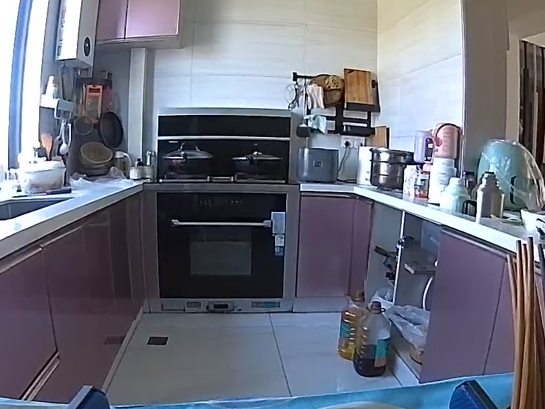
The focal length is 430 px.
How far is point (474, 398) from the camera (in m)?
0.092
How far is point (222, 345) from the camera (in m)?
2.160
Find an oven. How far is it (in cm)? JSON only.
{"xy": [226, 241], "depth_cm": 245.8}
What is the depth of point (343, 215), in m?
2.483
